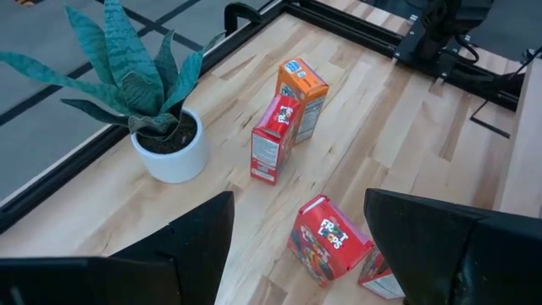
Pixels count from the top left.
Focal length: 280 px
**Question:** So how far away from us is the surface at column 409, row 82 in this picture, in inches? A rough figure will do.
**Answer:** 24 inches.

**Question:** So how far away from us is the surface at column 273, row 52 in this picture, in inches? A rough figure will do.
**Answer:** 24 inches.

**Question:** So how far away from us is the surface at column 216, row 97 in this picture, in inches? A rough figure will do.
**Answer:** 21 inches.

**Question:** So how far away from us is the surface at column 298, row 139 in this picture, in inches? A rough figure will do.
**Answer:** 19 inches.

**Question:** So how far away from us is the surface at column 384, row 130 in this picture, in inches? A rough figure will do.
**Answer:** 21 inches.

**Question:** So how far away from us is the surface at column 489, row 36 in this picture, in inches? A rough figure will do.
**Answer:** 88 inches.

